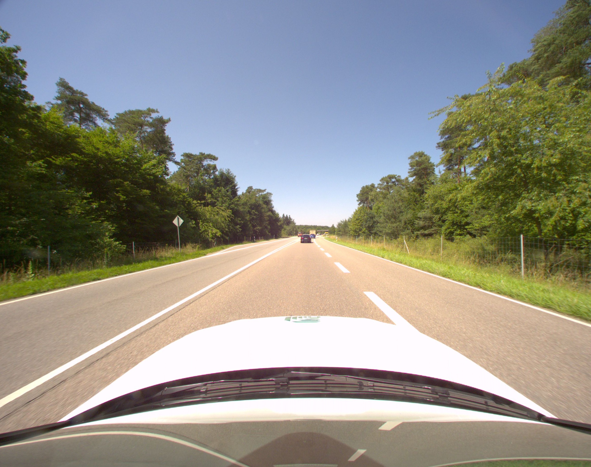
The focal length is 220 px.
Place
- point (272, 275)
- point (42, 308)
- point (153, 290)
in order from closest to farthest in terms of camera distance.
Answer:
point (42, 308) → point (153, 290) → point (272, 275)

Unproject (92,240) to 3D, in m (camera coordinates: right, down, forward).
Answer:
(-12.60, 0.53, 13.47)

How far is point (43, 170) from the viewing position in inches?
546

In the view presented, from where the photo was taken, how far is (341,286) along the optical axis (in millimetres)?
6239

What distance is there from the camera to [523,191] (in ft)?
28.2

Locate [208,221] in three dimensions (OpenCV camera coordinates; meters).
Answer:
(-13.55, -1.52, 32.76)

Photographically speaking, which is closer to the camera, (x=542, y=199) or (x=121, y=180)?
(x=542, y=199)

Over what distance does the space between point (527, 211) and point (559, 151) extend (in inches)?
85.4

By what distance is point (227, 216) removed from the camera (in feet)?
124

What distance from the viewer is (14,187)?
968 cm

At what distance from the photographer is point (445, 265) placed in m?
9.72

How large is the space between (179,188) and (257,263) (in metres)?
24.5

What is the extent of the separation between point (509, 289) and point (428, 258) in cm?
756

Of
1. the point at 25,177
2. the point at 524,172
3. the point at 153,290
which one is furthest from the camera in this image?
the point at 25,177

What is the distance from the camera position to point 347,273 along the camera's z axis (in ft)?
28.1

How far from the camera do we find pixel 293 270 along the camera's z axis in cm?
913

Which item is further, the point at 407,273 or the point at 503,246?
the point at 503,246

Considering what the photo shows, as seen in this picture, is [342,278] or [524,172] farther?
[524,172]

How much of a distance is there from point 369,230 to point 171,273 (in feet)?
129

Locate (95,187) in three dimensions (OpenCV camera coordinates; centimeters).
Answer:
(-1800, -387, 1951)

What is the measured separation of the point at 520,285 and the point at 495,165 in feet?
17.9

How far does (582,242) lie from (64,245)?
72.3ft

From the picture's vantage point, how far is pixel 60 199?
458 inches
